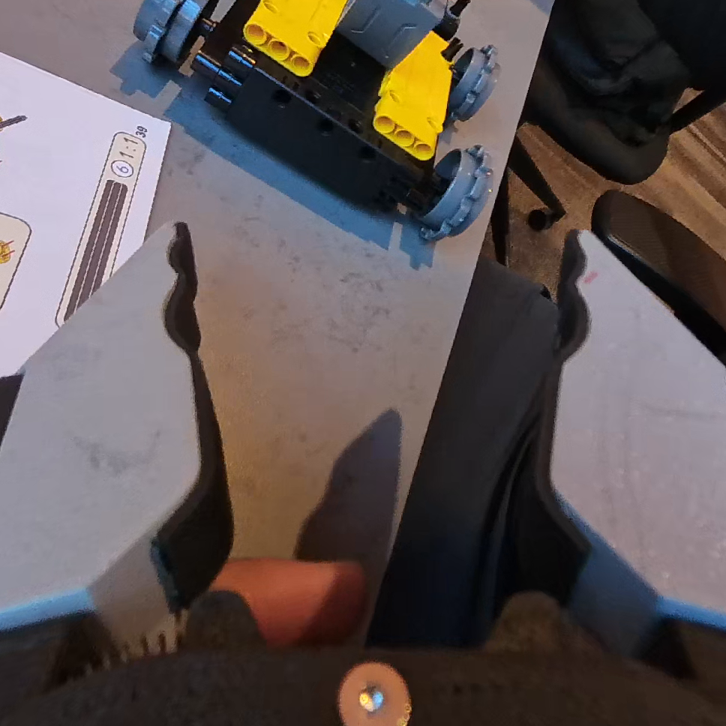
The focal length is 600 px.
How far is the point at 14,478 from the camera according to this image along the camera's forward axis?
0.252 ft

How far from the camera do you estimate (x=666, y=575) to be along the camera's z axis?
0.066m

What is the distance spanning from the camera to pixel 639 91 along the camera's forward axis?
0.969 m

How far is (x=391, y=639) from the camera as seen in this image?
167 mm

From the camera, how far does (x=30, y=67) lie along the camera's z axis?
0.545ft

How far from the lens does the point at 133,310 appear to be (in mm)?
101

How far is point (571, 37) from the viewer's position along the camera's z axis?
36.95 inches

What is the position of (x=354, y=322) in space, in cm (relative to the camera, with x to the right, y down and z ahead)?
(-0.3, -1.6, 19.7)

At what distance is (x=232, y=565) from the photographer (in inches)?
5.68

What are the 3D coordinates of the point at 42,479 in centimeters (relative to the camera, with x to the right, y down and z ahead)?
(-3.8, 1.3, 7.7)

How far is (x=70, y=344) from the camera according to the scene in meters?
0.095

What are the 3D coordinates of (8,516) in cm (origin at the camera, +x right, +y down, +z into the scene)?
(-4.0, 1.6, 7.3)
